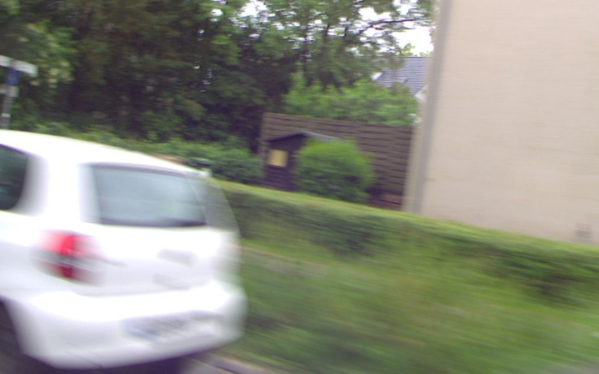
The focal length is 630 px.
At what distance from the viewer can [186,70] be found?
21.9 metres

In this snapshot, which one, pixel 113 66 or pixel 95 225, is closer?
pixel 95 225

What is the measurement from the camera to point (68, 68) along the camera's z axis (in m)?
18.3

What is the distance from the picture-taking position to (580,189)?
12865 millimetres

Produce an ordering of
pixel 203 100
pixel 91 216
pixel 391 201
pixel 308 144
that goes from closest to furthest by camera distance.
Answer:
pixel 91 216 → pixel 308 144 → pixel 391 201 → pixel 203 100

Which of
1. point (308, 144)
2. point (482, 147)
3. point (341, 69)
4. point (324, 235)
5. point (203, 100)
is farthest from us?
point (341, 69)

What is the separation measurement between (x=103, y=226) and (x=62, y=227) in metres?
0.21

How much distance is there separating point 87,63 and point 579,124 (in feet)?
45.2

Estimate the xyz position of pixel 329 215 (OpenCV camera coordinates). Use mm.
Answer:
(493, 437, 10082)

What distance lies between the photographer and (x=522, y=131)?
13.6 metres

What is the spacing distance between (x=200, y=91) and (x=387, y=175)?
9057 millimetres

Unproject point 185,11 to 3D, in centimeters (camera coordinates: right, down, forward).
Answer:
(-379, -564, 2104)

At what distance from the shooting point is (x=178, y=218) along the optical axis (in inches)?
170

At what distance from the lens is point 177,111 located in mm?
23723

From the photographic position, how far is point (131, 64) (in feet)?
64.2

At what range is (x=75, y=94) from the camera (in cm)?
2028

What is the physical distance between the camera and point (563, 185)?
13.1 metres

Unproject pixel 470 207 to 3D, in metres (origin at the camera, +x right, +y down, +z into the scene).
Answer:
(3.91, 0.45, 14.23)

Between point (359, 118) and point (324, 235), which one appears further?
point (359, 118)

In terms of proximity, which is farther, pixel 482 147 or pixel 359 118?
pixel 359 118

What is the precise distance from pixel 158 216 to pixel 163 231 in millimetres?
589

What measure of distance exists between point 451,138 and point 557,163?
2.47m

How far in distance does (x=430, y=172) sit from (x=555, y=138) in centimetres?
292
